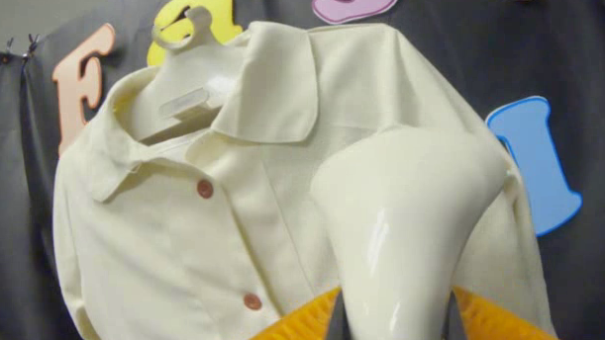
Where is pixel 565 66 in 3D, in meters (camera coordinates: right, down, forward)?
(0.519, -0.244, 0.465)

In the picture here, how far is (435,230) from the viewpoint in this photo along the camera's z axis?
114 millimetres

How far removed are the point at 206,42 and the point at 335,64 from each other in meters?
0.112

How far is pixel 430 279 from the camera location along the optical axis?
0.357 ft

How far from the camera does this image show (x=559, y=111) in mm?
462

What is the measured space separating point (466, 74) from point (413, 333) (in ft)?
1.785

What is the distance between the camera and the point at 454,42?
20.08 inches

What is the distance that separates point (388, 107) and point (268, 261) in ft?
0.422

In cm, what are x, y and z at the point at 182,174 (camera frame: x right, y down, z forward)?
(-7.8, 0.4, 20.0)

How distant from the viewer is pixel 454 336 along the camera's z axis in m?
0.087

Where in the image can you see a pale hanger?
(186,87)

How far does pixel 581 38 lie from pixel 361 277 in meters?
0.756

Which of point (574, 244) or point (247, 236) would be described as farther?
point (574, 244)

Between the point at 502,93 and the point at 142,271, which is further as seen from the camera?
the point at 502,93

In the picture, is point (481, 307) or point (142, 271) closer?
point (481, 307)

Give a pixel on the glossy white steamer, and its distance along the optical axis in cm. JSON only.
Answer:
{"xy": [403, 245], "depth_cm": 11.4}

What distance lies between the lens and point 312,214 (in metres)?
0.188

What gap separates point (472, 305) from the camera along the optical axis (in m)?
0.104

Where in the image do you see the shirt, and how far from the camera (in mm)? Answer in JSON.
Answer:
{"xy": [195, 215], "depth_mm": 198}

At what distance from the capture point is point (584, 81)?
448mm
